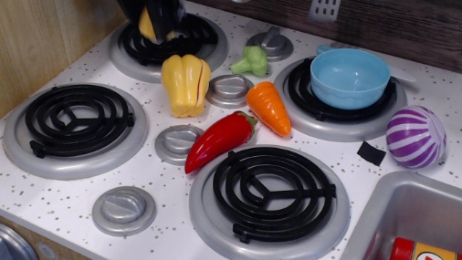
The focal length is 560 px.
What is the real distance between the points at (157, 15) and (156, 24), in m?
0.014
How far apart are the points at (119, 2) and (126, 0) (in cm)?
0.8
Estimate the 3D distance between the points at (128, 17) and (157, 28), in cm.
5.0
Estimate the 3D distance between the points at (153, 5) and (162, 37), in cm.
4.0
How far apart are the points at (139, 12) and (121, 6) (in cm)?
2.2
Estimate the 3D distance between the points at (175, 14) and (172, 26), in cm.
4.2
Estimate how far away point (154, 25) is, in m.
0.514
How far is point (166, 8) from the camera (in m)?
0.495
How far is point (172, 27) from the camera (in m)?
0.532
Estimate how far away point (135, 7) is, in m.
0.547
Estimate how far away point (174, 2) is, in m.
0.482
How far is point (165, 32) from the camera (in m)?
0.519
